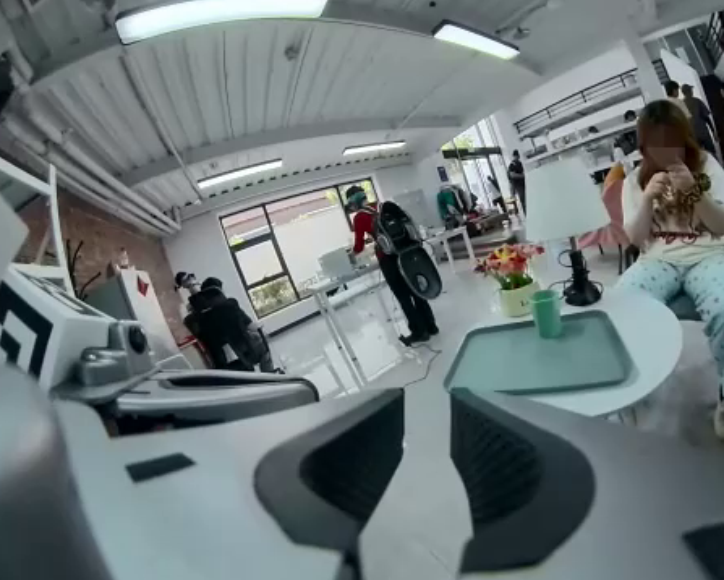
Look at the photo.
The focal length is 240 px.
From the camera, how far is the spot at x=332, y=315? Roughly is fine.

2.3 m.

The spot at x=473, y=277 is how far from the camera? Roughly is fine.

3.3 m.

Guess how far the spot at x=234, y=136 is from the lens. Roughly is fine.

2.7 m.

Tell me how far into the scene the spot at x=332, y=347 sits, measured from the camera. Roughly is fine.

3.0 m.

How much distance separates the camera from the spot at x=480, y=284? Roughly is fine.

2.9 m.

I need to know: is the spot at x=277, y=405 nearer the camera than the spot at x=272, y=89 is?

Yes.

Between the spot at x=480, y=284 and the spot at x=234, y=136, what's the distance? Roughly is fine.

3.7 m.

